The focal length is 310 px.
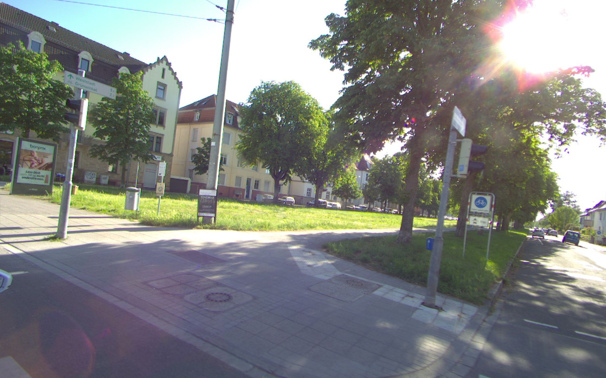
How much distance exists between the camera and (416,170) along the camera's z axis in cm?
1156

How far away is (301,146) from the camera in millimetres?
38738

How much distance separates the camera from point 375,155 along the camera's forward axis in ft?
31.0

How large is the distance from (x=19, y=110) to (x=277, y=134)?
1044 inches

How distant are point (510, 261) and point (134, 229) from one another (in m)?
14.1

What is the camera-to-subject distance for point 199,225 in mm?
10110

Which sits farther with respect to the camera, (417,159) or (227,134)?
(227,134)

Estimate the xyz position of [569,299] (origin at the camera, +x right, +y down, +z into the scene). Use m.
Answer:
(6.34, 2.35, 7.46)

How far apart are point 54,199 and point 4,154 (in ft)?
108

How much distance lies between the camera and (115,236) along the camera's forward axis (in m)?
7.50

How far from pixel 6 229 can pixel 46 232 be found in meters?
0.76

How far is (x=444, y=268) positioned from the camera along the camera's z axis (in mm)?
7285

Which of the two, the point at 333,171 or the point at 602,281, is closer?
the point at 602,281

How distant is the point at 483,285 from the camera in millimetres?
6843

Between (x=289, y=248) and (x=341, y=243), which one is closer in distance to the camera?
(x=289, y=248)

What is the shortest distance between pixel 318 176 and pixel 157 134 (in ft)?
76.2

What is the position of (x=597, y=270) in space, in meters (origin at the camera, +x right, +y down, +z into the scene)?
(13.56, 3.25, 14.42)

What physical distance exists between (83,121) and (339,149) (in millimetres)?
9290

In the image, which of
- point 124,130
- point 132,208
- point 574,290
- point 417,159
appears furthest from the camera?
point 124,130

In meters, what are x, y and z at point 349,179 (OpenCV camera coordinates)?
(7.22, -2.76, 49.57)

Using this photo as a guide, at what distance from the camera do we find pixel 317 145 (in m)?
38.2

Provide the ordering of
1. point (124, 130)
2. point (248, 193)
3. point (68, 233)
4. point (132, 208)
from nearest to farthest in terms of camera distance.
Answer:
point (68, 233), point (132, 208), point (124, 130), point (248, 193)

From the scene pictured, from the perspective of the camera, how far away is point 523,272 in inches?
447
